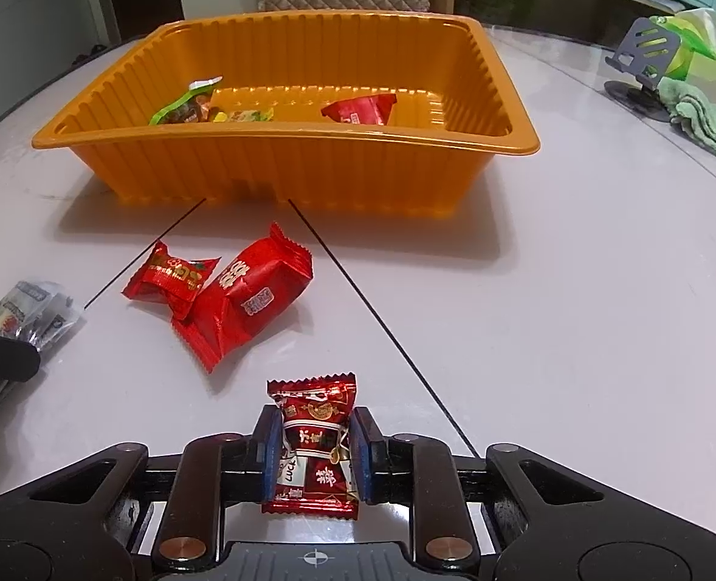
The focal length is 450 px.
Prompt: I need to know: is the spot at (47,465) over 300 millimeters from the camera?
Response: No

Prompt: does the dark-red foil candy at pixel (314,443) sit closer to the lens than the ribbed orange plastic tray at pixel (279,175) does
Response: Yes

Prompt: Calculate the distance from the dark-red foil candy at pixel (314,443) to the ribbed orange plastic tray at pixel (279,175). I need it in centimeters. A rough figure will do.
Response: Roughly 15 centimeters

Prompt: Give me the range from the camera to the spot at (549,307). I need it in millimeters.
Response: Roughly 217 millimeters

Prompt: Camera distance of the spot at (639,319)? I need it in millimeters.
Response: Roughly 213 millimeters

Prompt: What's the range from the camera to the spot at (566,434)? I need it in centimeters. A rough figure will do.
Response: Roughly 17 centimeters

